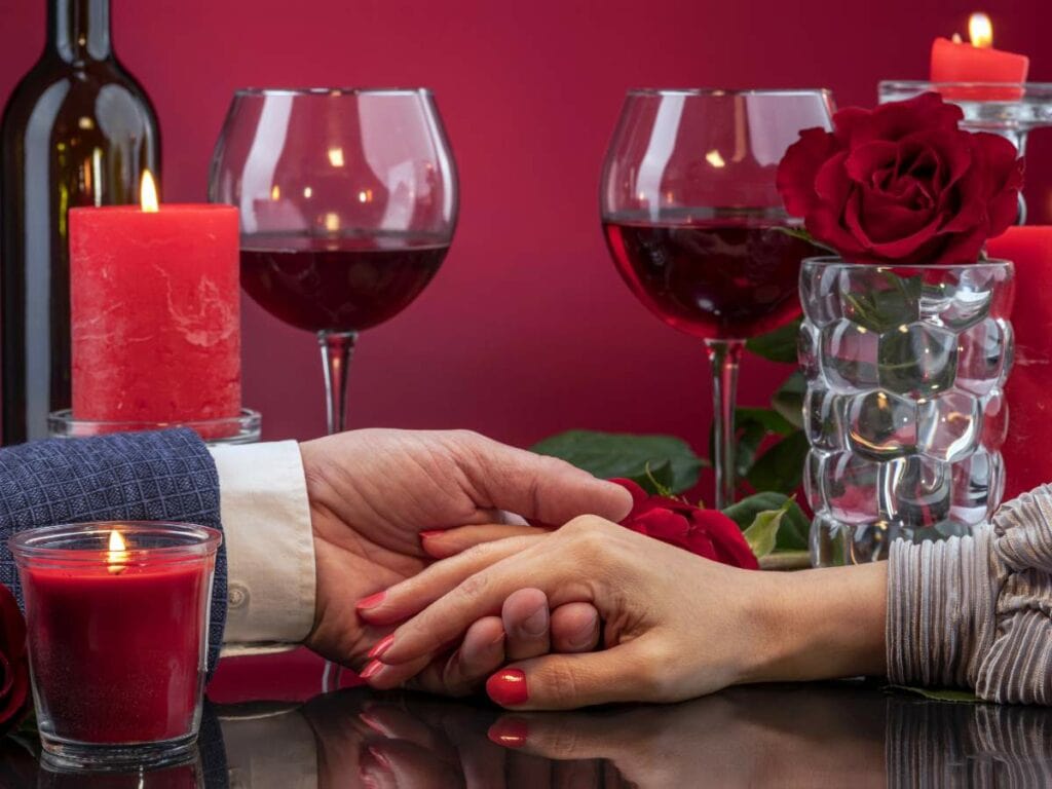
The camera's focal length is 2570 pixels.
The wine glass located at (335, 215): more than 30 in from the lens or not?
yep
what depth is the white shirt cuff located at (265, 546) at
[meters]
approximately 0.908 m
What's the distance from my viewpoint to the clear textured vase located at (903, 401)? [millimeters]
approximately 914 mm
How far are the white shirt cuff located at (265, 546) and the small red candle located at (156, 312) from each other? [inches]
approximately 3.7 in
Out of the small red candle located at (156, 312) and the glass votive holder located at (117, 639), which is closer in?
the glass votive holder
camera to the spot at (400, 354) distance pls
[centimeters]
approximately 135.1 cm
